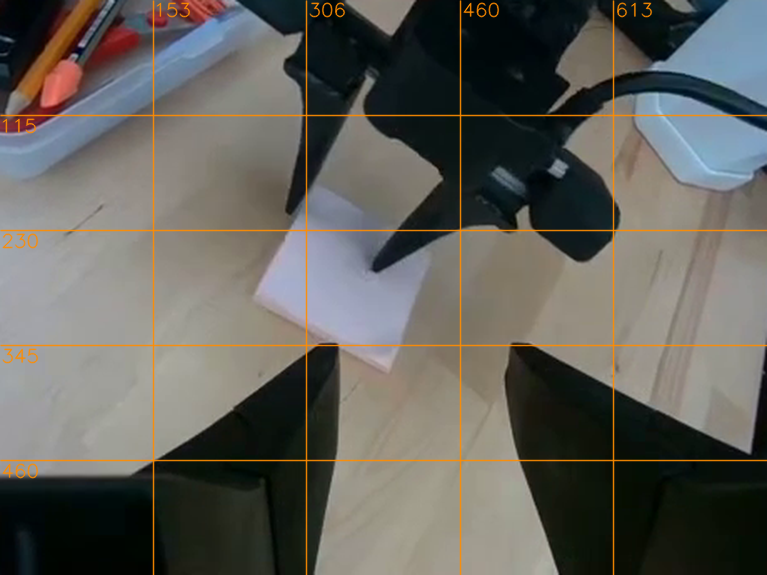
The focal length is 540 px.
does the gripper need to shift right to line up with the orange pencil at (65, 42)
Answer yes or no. No
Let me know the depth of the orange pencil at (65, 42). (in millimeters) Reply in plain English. I'd say 248mm.
